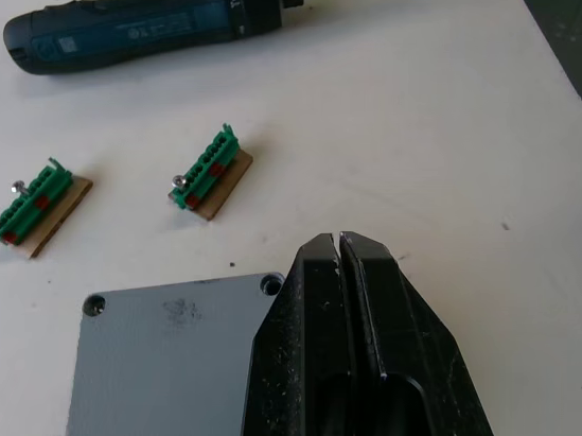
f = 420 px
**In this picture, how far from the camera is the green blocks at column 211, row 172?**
I'd estimate 21.6 centimeters.

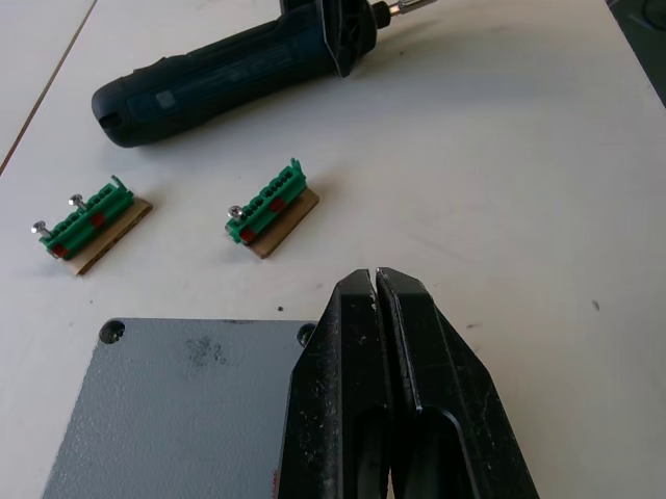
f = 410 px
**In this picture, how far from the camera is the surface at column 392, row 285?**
I'd estimate 8.2 centimeters.

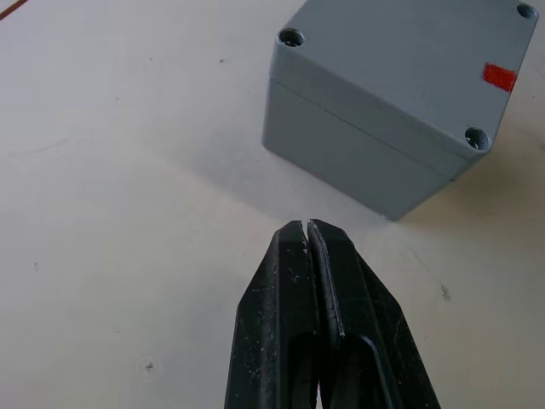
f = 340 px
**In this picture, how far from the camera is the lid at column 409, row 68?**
I'd estimate 10.4 centimeters.

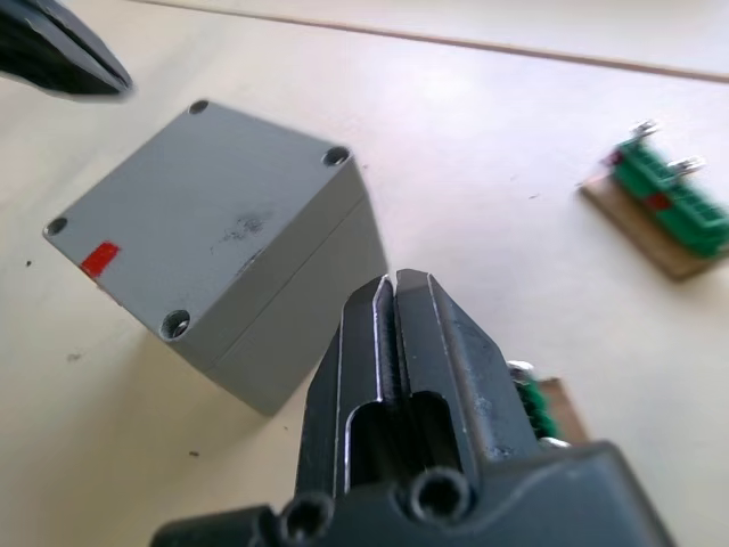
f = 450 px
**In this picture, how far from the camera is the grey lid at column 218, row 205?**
I'd estimate 11.7 centimeters.

